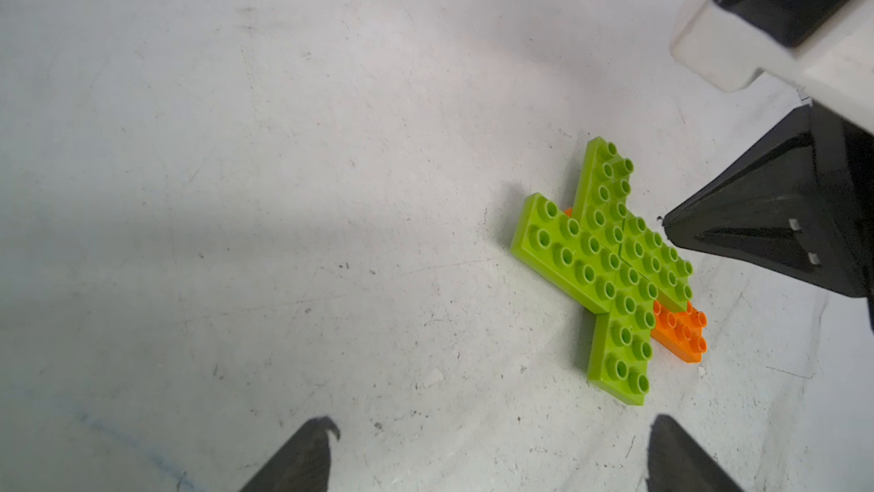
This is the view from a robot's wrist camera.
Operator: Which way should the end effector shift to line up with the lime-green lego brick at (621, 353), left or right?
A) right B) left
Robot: A)
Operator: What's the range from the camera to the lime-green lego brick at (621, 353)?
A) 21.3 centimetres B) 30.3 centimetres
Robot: A)
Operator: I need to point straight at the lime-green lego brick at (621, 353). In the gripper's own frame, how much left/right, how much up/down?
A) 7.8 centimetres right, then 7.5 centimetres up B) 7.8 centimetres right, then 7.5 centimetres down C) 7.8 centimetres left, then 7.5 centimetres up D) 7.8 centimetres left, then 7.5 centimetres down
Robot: B)
